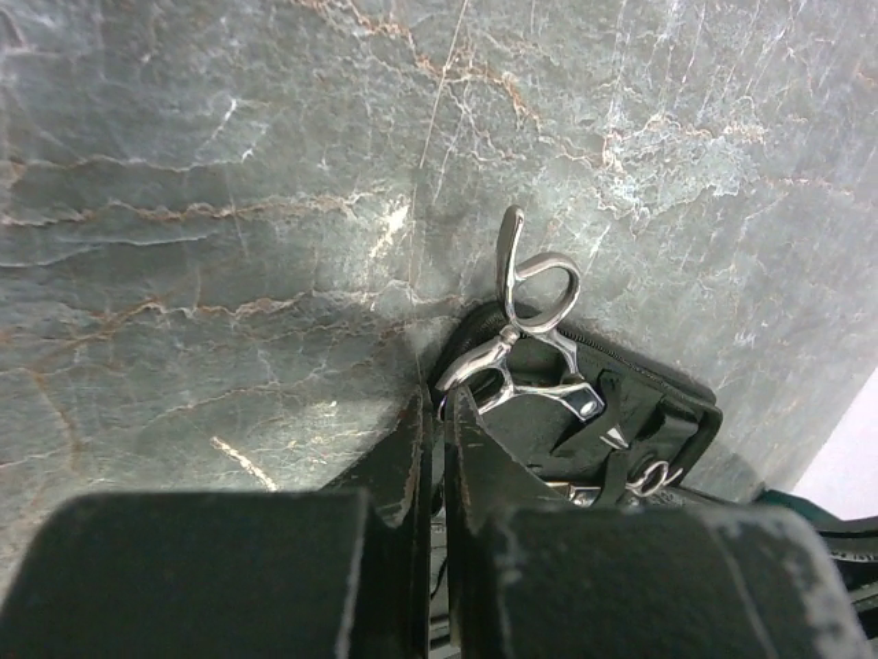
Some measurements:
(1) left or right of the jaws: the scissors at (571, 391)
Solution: Right.
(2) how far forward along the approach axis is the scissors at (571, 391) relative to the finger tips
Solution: Approx. 0.9 inches.
